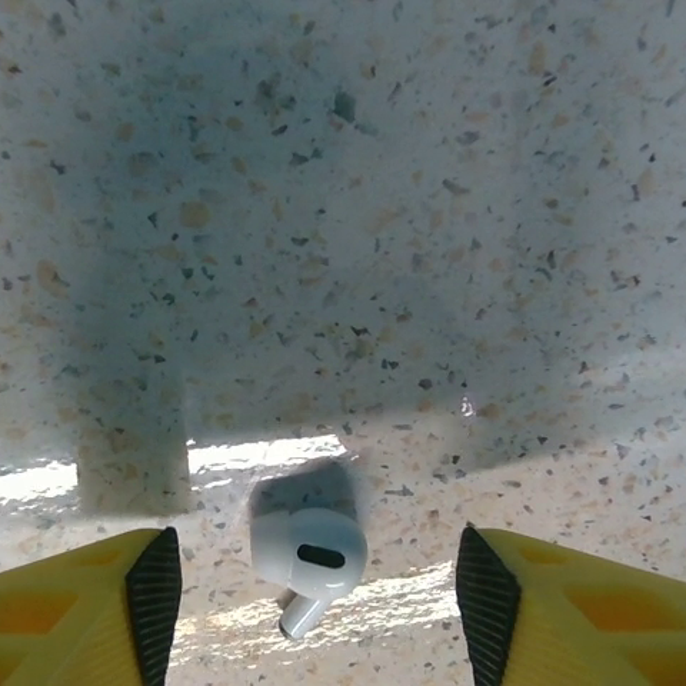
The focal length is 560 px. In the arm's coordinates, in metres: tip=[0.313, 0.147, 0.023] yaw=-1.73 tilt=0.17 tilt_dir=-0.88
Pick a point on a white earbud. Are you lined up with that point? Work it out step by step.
White earbud: at (307, 555)
Spot straight below the gripper: (314, 537)
Offset right in the image ≈ -0.001 m
Offset up in the image ≈ -0.003 m
Image right, in the arm's axes = (cos(yaw), sin(yaw)) = (cos(-1.73), sin(-1.73)) = (-0.159, -0.987)
Image up, in the arm's axes = (-sin(yaw), cos(yaw)) = (0.987, -0.159)
Move = offset right × image right + offset up × image up = -0.001 × (-0.159, -0.987) + (-0.003) × (0.987, -0.159) = (-0.003, 0.001) m
Target = tip + move = (0.313, 0.147) + (-0.003, 0.001) = (0.310, 0.148) m
Distance to move = √((-0.003)² + 0.001²) = 0.003 m
Lined up (within 0.02 m)? 0.003 < 0.02, so yes
